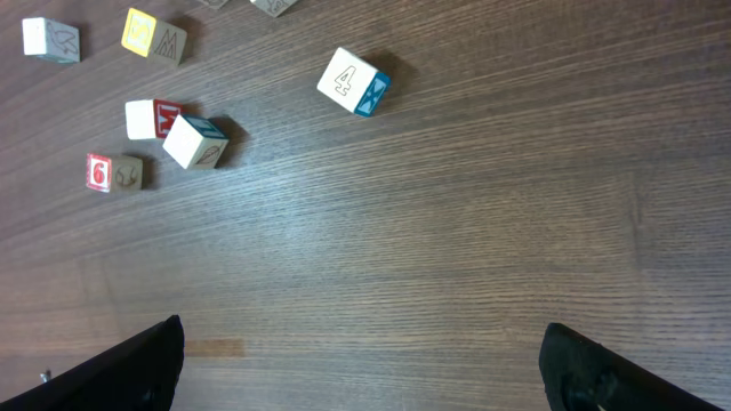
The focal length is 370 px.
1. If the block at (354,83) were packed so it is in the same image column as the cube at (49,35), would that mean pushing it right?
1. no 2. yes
1.
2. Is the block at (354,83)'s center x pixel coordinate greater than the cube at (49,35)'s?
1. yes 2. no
1.
